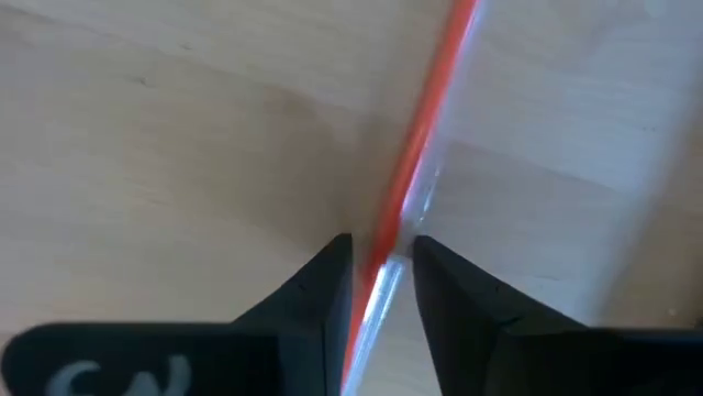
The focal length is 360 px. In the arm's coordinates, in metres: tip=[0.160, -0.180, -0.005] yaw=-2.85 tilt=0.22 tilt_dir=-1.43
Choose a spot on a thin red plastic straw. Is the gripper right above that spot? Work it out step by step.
Thin red plastic straw: at (423, 132)
Spot straight below the gripper: (383, 254)
Error right in the picture ≈ 0.010 m
Error up in the picture ≈ 0.037 m
Picture right, in the arm's axes = (cos(yaw), sin(yaw)) = (cos(-2.85), sin(-2.85)) = (-0.958, -0.287)
Picture up, in the arm's axes = (-sin(yaw), cos(yaw)) = (0.287, -0.958)
Move = error right × picture right + error up × picture up = 0.010 × (-0.958, -0.287) + 0.037 × (0.287, -0.958) = (0.001, -0.038) m
New position = tip + move = (0.160, -0.180) + (0.001, -0.038) = (0.161, -0.218) m
Distance to move = √(0.001² + (-0.038)²) = 0.038 m
Lined up (within 0.02 m)? 0.038 ≥ 0.02, so no
